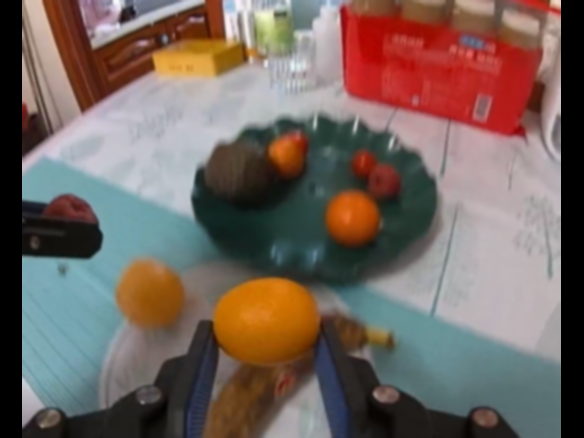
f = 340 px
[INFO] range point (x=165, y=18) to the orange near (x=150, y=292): 169.0 centimetres
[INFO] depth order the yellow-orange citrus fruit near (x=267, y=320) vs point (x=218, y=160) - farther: point (x=218, y=160)
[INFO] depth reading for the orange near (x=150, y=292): 21.9 centimetres
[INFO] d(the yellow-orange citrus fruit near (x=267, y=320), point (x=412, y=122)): 43.1 centimetres
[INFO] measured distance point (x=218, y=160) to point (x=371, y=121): 24.6 centimetres
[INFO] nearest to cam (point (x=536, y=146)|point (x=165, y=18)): point (x=536, y=146)
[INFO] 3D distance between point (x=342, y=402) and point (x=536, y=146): 51.9 centimetres
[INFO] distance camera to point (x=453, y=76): 40.2 centimetres
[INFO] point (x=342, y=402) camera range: 7.9 centimetres
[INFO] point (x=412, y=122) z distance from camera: 45.4 centimetres
